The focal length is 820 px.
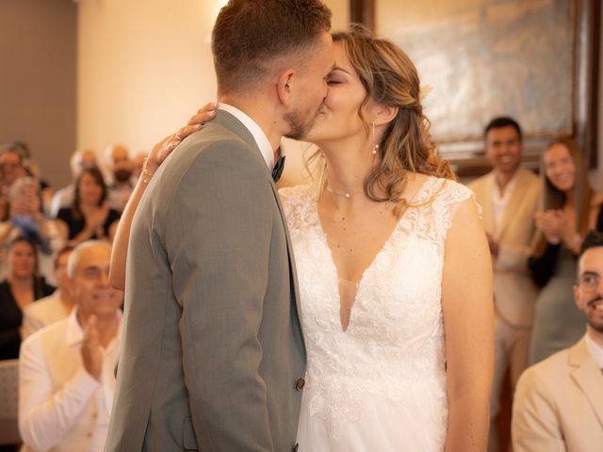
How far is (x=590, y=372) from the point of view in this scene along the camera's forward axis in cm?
288

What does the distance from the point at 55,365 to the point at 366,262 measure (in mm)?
1531

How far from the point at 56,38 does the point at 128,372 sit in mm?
9770

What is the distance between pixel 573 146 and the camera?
427 centimetres

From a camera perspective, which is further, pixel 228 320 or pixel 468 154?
pixel 468 154

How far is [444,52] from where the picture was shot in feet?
17.8

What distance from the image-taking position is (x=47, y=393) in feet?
10.3

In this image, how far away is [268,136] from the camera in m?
1.80

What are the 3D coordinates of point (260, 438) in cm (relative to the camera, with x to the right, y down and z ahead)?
(-8, 41, 158)

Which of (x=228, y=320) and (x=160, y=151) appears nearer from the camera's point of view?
(x=228, y=320)

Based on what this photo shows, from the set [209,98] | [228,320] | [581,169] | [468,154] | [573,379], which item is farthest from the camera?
[209,98]

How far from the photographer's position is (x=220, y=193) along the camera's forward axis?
5.17ft

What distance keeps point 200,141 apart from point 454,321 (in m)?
0.84

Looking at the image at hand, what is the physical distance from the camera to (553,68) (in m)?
4.79

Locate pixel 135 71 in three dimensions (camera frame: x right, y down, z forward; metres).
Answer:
(-1.88, -1.75, 9.30)

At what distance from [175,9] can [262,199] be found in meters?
7.24

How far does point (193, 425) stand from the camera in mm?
1608

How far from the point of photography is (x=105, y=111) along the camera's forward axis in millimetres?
10062

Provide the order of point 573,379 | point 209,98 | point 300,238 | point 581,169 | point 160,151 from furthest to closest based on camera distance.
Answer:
point 209,98 → point 581,169 → point 573,379 → point 300,238 → point 160,151

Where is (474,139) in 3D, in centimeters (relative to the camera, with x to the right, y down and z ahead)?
(110, -55, 526)

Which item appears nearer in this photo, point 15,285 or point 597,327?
point 597,327

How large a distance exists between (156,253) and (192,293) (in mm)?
137

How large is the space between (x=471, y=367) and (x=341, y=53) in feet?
3.01
